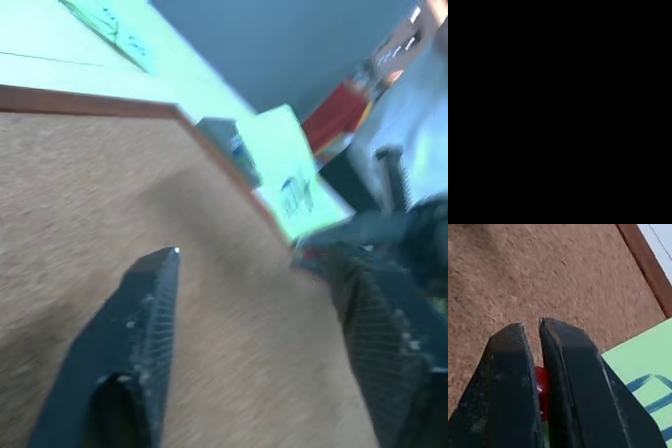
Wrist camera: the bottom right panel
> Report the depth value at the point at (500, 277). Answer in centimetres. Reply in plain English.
The depth of the point at (500, 277) is 18.4 centimetres.
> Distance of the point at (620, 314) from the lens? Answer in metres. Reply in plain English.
The distance from the camera to the point at (620, 314) is 0.223 metres.
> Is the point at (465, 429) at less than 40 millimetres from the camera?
No.
